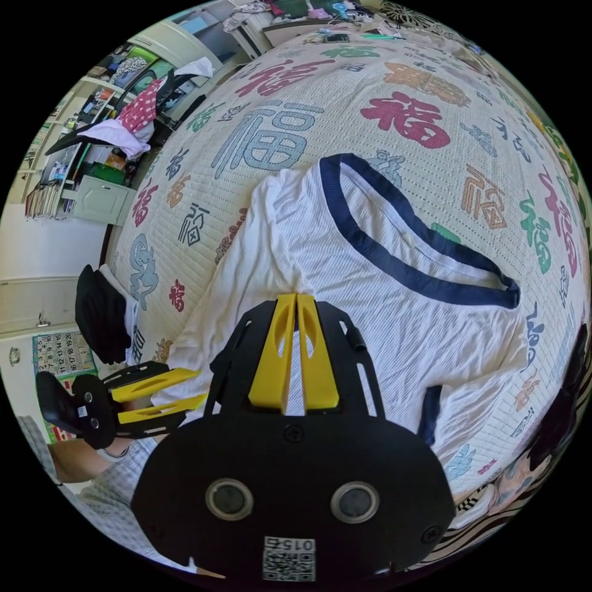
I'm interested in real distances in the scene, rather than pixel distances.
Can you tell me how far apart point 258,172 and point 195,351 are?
0.755ft

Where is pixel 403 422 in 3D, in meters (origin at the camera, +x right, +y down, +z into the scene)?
(0.111, 0.126, 0.133)

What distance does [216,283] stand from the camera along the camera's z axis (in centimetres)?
17.7

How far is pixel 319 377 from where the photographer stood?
2.61 inches

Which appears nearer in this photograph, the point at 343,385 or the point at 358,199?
the point at 343,385

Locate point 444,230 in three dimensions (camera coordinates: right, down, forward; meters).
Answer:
(0.134, -0.064, 0.115)

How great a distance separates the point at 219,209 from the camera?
0.182 meters

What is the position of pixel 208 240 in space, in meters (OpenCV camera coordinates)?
(-0.109, -0.074, 0.190)

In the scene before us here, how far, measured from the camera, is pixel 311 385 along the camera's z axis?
0.209 feet

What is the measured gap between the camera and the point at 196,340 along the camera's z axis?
0.193m

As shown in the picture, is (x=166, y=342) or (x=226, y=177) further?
(x=166, y=342)

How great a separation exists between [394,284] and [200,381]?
0.261 metres

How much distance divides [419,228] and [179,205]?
1.016ft

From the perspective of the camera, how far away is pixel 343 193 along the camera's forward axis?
0.451 ft

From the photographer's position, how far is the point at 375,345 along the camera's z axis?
14.1cm

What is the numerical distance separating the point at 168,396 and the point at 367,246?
0.380 metres

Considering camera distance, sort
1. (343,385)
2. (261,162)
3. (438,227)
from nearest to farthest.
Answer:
(343,385) → (438,227) → (261,162)

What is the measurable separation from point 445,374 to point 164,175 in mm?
524

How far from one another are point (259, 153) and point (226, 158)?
53 mm

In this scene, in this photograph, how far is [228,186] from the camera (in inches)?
6.95

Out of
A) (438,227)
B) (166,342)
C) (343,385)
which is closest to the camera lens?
(343,385)

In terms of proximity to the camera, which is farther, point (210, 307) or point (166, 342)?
point (166, 342)

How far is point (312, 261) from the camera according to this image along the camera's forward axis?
0.154m
